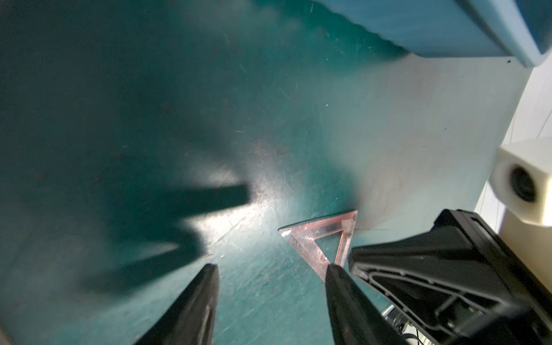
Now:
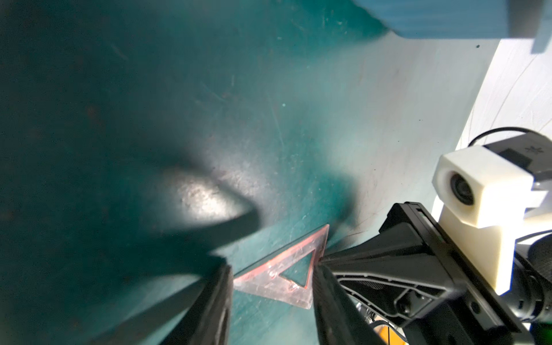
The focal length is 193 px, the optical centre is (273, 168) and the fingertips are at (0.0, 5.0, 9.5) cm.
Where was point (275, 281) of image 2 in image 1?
[311, 246]
